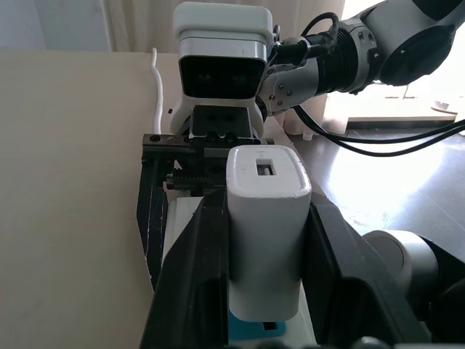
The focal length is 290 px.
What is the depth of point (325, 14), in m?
0.262
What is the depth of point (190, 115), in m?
0.189
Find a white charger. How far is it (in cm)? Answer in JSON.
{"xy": [264, 233], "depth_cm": 7.5}
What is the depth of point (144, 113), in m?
0.345
